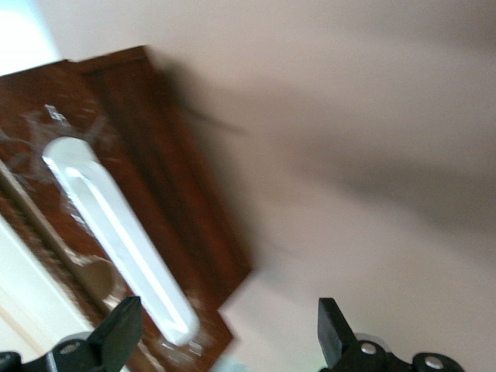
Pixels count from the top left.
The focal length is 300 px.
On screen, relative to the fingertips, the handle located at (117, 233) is higher.
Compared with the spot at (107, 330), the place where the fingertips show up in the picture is higher.
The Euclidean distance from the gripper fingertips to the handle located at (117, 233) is 6 in.
